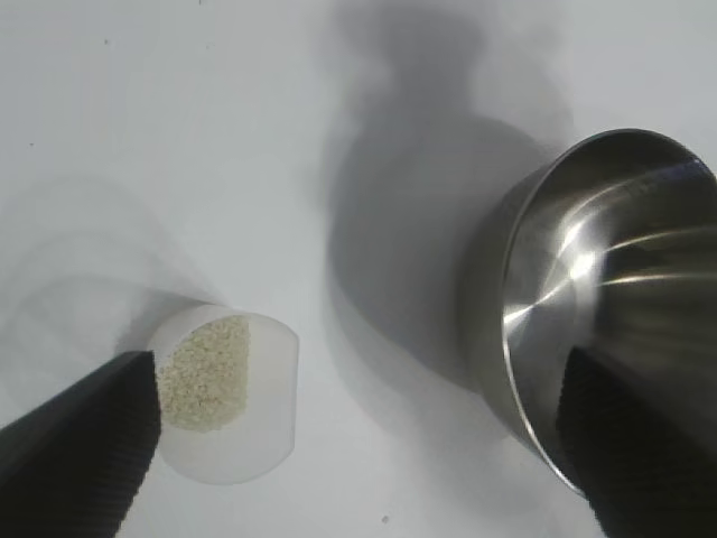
Question: Can you tell how far the surface at x=569, y=193 is from the camera, in inches?
Answer: 14.2 inches.

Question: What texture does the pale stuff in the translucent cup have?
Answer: It looks grainy, like many tiny loose grains.

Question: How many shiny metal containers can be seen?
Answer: There is one shiny metal container.

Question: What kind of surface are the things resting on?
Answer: A plain white surface

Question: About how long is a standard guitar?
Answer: About one metre

Question: Taking depth into account, what's the distance between the surface at x=631, y=409 and the surface at x=476, y=58, in inches?
Answer: 12.7 inches.

Question: Of the spot at x=230, y=395 and the surface at x=606, y=91, which lies nearer to the camera?
Answer: The spot at x=230, y=395.

Question: Checking: how far is the surface at x=476, y=58 from my camera right now, in inches?
Answer: 14.9 inches.

